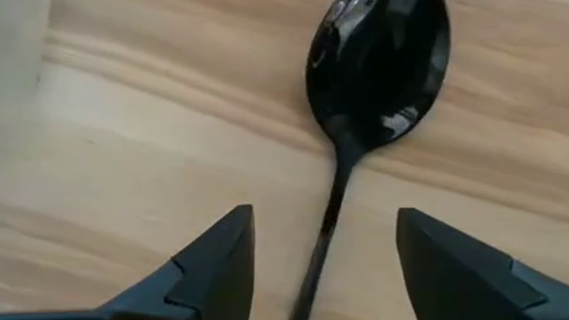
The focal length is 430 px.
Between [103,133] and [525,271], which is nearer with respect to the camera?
[525,271]

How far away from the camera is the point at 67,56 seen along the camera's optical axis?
0.462 ft

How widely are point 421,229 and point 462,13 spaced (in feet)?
0.250

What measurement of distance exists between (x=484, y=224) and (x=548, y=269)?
0.027 meters

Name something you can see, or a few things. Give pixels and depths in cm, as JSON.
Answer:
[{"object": "black spoon", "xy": [378, 46], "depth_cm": 12.1}]

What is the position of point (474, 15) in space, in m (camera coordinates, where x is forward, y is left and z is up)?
(0.127, -0.059, 0.045)

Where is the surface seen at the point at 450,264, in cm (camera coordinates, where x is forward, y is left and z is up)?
(7.6, -3.0, -1.9)

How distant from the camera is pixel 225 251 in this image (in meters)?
0.077

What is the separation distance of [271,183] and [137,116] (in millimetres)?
50

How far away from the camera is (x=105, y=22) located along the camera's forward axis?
138mm

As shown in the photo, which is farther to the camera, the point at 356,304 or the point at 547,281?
the point at 356,304

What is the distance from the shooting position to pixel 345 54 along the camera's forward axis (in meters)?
0.122

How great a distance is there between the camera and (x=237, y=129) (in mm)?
140

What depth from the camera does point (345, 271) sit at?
0.145 meters

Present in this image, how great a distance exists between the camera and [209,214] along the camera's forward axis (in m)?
0.146

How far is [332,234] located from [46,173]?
3.99 inches

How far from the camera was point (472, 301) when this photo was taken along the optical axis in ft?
0.229
